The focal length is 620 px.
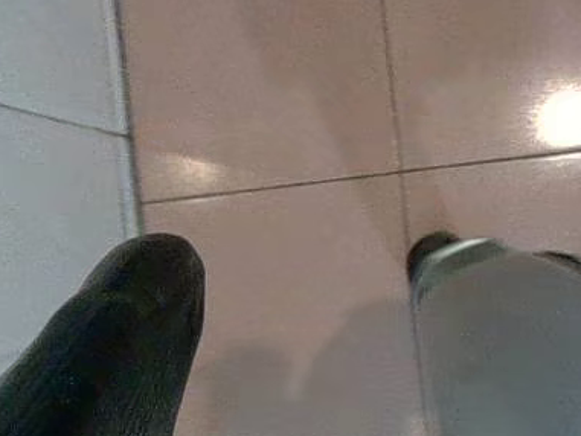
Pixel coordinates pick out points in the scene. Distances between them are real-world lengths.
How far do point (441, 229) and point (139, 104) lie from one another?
0.35 m

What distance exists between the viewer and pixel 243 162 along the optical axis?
0.66 meters

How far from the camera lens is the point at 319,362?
644 millimetres

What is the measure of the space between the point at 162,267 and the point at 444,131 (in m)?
0.55

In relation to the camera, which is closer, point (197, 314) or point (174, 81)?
point (197, 314)

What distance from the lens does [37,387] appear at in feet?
0.21

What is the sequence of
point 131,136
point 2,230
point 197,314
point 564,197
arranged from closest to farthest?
point 197,314 → point 2,230 → point 564,197 → point 131,136

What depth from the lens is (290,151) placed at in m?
0.65

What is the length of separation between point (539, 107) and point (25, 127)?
45.5 cm

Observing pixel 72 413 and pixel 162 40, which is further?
pixel 162 40

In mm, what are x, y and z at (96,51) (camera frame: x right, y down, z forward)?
(-186, -162, 637)

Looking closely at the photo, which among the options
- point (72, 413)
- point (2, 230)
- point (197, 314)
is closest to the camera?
point (72, 413)

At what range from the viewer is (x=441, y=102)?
60.7cm

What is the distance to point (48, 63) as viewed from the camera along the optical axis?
566 mm

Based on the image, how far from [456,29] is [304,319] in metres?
0.33

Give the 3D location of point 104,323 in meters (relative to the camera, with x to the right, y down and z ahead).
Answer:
(-0.021, 0.012, 0.074)

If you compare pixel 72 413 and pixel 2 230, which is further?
pixel 2 230

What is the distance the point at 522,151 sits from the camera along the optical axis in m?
0.59

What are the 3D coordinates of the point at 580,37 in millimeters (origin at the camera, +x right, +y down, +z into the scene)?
(278, -174, 573)

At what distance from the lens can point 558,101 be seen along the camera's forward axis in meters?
0.58

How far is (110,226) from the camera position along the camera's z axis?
0.62 meters

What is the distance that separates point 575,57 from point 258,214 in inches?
13.84

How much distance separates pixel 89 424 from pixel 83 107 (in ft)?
1.90
